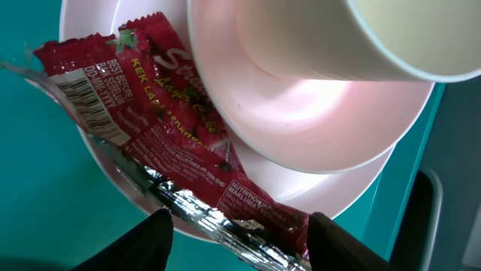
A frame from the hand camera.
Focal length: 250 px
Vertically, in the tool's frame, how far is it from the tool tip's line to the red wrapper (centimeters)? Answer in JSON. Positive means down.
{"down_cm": -4.9}

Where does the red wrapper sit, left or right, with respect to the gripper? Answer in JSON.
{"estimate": "left"}

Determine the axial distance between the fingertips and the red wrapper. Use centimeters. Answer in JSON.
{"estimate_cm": 3.3}

